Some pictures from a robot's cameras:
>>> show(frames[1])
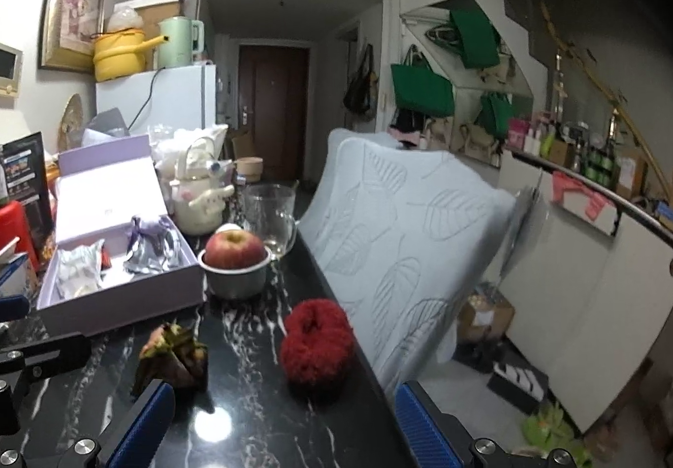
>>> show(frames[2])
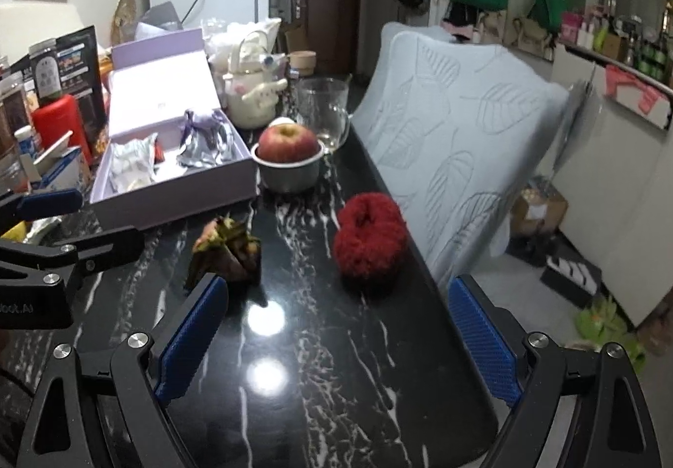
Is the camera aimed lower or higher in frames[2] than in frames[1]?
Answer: Lower
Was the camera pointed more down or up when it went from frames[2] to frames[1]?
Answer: Up
